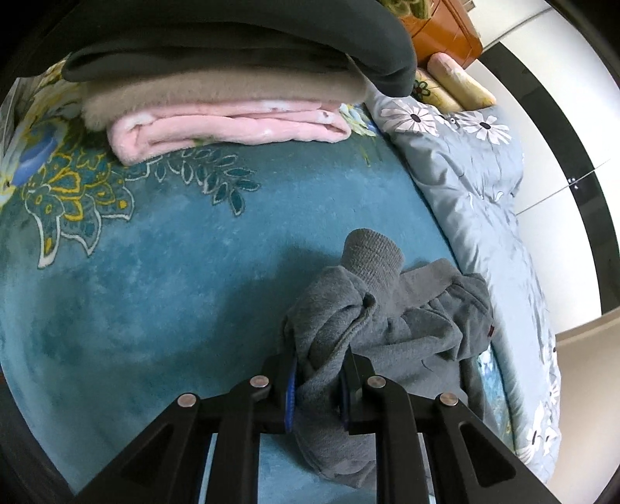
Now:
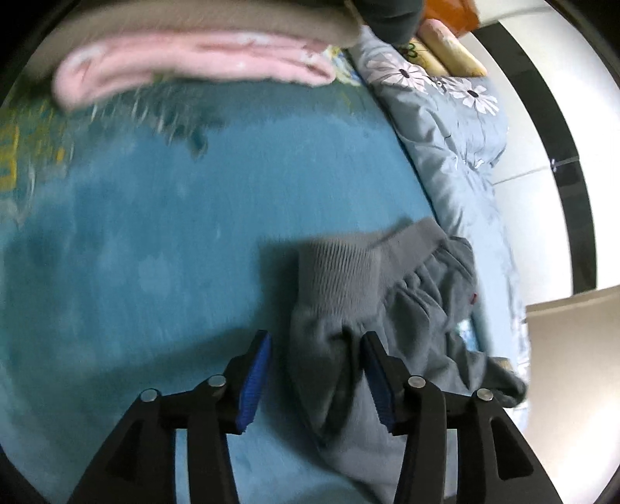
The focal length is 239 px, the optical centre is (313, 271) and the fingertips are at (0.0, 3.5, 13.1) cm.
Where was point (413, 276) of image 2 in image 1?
[427, 307]
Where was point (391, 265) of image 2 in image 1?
[408, 294]
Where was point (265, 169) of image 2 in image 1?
[294, 224]
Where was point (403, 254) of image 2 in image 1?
[418, 289]
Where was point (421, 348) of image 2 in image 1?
[432, 373]
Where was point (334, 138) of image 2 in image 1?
[353, 192]
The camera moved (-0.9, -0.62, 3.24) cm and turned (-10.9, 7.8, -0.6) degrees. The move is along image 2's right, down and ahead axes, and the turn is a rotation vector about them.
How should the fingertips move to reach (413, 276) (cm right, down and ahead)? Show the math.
In image 1: (427, 307)
Lens distortion: too large to triangulate
Depth by eye ≈ 19.9 cm
Right of the camera ≈ 8.9 cm
Down from the camera ≈ 0.4 cm
From the fingertips = (right, down, depth) - fingertips = (8.9, 0.4, 19.9) - (0.0, 3.5, 13.1) = (8.9, -3.1, 6.8) cm
Between the fingers? no
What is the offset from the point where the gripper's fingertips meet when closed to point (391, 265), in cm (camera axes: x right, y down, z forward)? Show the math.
In image 1: (408, 294)
Lens distortion: too large to triangulate
Depth by eye ≈ 19.2 cm
Right of the camera ≈ 6.5 cm
Down from the camera ≈ -0.5 cm
From the fingertips = (right, down, depth) - fingertips = (6.5, -0.5, 19.2) - (0.0, 3.5, 13.1) = (6.5, -4.0, 6.1) cm
Between the fingers? no
